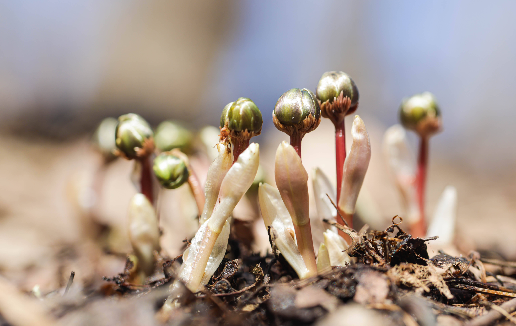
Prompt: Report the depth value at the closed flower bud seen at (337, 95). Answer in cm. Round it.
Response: 7 centimeters.

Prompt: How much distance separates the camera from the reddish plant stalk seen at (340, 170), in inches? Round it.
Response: 3 inches.

